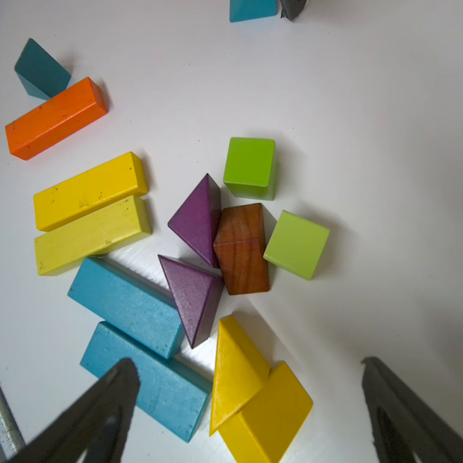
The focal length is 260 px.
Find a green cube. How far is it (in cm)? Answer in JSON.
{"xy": [299, 237], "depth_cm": 15.1}
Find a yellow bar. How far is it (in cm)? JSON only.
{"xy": [109, 228], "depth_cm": 19.4}
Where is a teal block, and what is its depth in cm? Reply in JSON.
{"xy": [176, 391], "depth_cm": 16.4}
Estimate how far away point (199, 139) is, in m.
0.207
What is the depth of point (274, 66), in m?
0.208
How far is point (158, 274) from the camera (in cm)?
19.4
